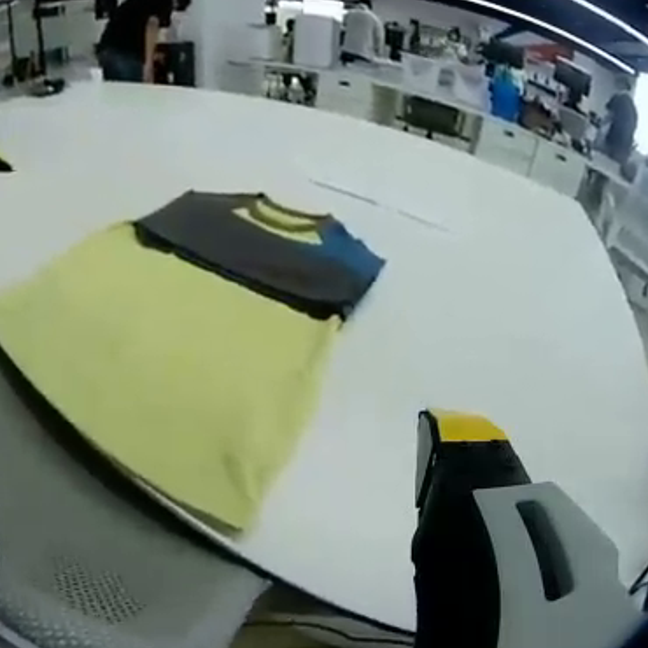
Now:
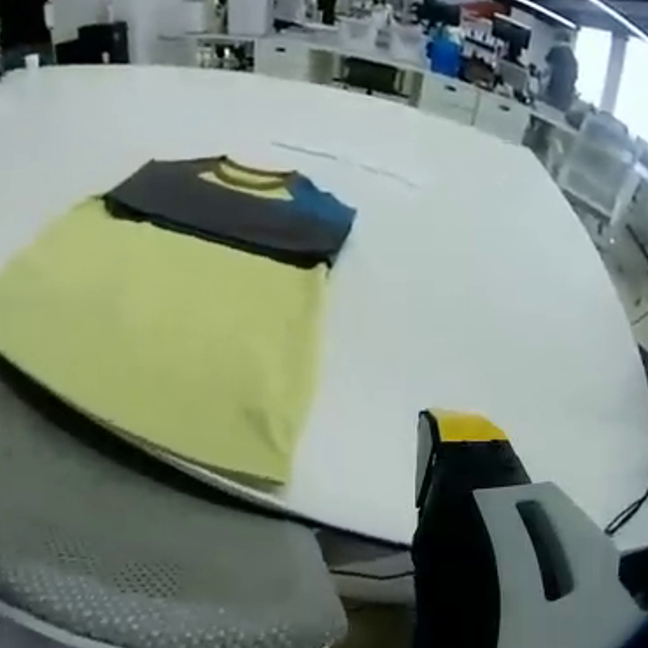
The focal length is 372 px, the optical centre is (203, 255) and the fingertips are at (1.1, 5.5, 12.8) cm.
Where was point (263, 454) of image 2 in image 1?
[230, 498]
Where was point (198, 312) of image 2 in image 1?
[202, 350]
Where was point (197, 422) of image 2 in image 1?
[176, 457]
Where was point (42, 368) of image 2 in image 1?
[48, 382]
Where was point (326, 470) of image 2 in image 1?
[291, 525]
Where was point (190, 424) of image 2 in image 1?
[169, 458]
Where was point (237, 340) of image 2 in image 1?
[233, 383]
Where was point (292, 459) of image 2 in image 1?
[258, 508]
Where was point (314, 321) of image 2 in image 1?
[316, 373]
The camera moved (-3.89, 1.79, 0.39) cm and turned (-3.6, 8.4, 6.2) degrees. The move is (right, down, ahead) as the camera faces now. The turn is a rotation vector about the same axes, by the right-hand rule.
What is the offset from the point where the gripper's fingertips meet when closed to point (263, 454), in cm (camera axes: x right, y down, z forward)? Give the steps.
In image 1: (230, 498)
Lens distortion: large, but it mostly cancels out here
Without the rotation = (230, 498) rotated by (3.6, -8.4, -6.2) degrees = (199, 464)
Disparity in x = 199 - 263 = -64 px
Pixels from centre = 199 - 203 = -4 px
Depth = (focal length * move right - pixels from centre * move ahead) / disparity = (372 * (-3.89) - (-4) * 0.39) / (-64) = (-1447.08 - (-1.56)) / (-64) = -1445.52 / (-64) = 22.6 cm
Right of the camera: about 4.1 cm
Down from the camera: about 13.6 cm
From the fingertips = (right, down, depth) - fingertips = (4.1, 13.6, 22.6) - (1.1, 5.5, 12.8) = (3.0, 8.1, 9.8) cm
Is that point where the fingertips would close? no
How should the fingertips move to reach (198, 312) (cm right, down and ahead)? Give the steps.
In image 1: (202, 350)
Lens distortion: small
Without the rotation = (202, 350) rotated by (3.6, -8.4, -6.2) degrees = (157, 329)
Disparity in x = 157 - 198 = -41 px
Pixels from centre = 157 - 203 = -46 px
Depth = (focal length * move right - pixels from centre * move ahead) / disparity = (372 * (-3.89) - (-46) * 0.39) / (-41) = (-1447.08 - (-17.94)) / (-41) = -1429.14 / (-41) = 34.9 cm
Right of the camera = (x - centre x) * depth / focal length = (198 - 203) * 34.9 / 372 = -0.5 cm
Down from the camera = (y - centre y) * depth / focal length = (312 - 255) * 34.9 / 372 = 5.3 cm
From the fingertips = (right, down, depth) - fingertips = (-0.5, 5.3, 34.9) - (1.1, 5.5, 12.8) = (-1.6, -0.2, 22.1) cm
Is that point where the fingertips would close? no
